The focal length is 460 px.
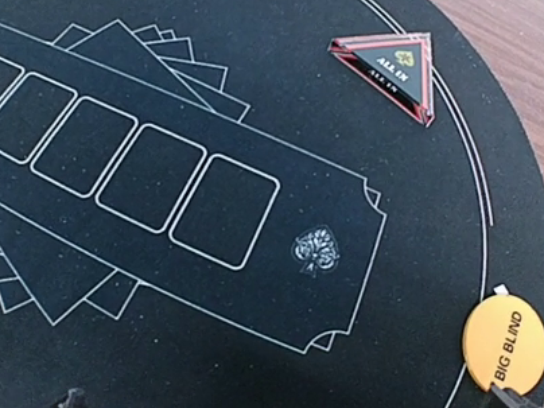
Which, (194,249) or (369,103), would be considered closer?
(194,249)

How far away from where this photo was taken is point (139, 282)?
6.79 inches

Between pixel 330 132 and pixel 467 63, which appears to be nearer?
pixel 330 132

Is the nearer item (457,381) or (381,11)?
(457,381)

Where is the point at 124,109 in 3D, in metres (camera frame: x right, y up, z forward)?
(-0.069, 0.044, 0.204)

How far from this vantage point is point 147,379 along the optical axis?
6.19 inches

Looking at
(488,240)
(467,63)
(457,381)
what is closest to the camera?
(457,381)

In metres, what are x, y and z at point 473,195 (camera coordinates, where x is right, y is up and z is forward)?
(0.103, 0.003, 0.219)

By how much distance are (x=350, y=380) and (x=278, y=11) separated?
7.93 inches

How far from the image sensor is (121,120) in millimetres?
202

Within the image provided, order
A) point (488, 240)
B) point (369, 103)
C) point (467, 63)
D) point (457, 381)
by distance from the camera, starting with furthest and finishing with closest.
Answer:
point (467, 63), point (369, 103), point (488, 240), point (457, 381)

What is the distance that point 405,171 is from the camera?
0.217 m

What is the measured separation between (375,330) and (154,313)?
8.9 cm

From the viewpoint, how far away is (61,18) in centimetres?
22.2

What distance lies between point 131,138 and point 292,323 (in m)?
0.107

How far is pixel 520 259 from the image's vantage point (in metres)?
0.208

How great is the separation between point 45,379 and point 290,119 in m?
0.158

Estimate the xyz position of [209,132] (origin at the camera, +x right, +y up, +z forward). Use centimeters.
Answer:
(-2.9, 3.3, 20.7)

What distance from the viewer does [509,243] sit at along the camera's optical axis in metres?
0.211

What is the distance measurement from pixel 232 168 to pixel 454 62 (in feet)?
0.531

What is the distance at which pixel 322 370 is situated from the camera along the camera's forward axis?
17.0 centimetres

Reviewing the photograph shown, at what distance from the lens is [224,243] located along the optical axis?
7.31 inches

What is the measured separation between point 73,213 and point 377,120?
6.03 inches
